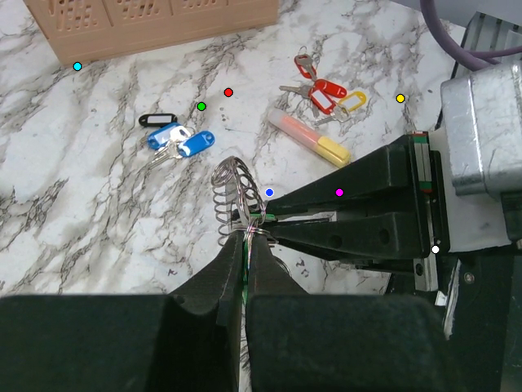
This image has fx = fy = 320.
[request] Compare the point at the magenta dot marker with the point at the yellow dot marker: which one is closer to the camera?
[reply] That would be the point at the magenta dot marker.
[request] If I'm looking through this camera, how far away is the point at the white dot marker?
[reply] It's 153 mm away.
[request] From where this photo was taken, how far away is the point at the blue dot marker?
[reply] About 381 mm from the camera.
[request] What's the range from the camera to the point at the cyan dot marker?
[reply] 446 mm.
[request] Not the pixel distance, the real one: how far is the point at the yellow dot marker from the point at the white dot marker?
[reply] Best guess: 375 mm.
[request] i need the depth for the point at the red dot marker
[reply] It's about 445 mm away.
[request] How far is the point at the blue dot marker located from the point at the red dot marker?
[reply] ~164 mm
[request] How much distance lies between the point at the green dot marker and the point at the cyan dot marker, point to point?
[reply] Around 191 mm.
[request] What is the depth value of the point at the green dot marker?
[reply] The camera is 431 mm from the point at the green dot marker.
